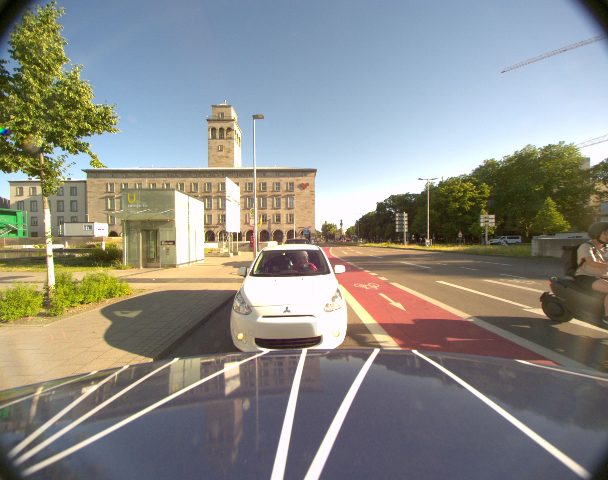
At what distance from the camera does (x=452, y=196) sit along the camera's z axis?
51.2 metres

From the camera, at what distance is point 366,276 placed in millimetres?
9450

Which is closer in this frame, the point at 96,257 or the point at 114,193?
the point at 96,257

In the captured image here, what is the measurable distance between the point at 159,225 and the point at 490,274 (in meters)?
15.8

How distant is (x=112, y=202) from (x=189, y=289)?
67847mm

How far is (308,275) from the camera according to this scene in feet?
14.8

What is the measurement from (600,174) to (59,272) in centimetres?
8999

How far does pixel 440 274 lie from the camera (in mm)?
9326

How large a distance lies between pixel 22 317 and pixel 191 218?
9470 millimetres

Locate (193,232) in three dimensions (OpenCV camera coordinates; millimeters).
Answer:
(-6974, -641, 13366)

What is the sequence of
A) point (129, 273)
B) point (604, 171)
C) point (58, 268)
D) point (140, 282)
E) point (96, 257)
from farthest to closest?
point (604, 171)
point (96, 257)
point (58, 268)
point (129, 273)
point (140, 282)

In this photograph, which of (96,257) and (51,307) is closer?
(51,307)

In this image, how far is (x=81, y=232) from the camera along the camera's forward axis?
145ft

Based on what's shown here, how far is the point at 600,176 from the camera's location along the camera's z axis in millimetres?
48790

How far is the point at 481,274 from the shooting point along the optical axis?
9.06m

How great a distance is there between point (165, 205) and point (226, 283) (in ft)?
21.2

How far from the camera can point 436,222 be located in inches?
2080

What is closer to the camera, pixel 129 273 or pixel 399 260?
pixel 129 273

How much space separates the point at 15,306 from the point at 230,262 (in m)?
11.2

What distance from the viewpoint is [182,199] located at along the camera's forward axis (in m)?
12.0

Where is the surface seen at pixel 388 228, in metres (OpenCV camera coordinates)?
(28.62, -4.83, 73.52)

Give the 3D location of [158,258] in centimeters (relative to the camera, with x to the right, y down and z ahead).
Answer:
(-773, 85, 1128)

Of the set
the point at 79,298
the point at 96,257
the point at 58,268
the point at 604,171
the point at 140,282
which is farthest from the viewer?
the point at 604,171
